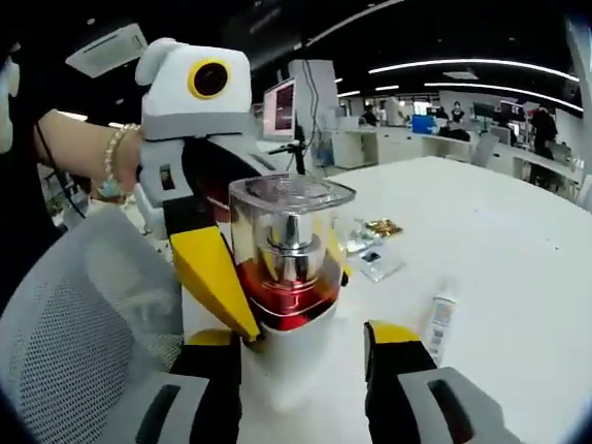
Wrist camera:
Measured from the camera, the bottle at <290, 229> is 6.8 centimeters away.
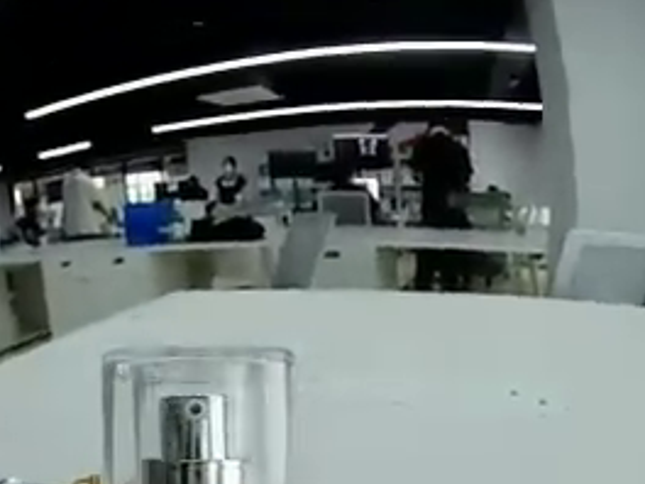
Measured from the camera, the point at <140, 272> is 260.5 centimeters away.
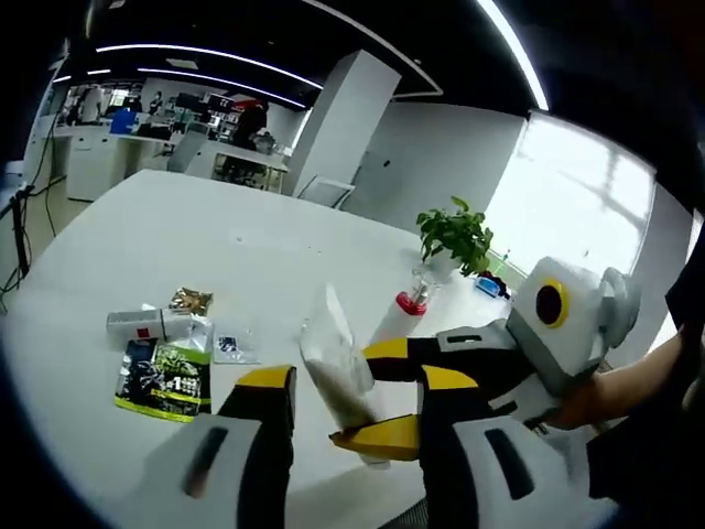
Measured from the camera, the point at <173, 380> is 17.1 centimeters away.
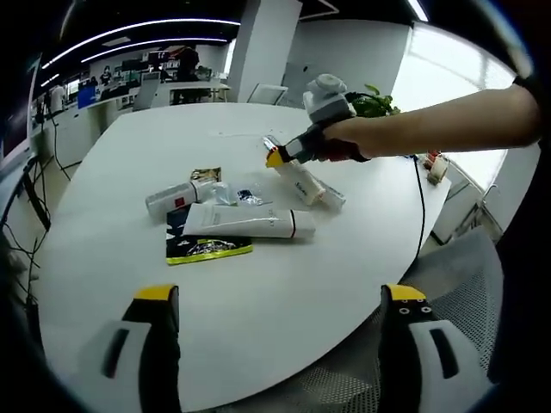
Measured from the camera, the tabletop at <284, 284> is 21.4 centimeters away.
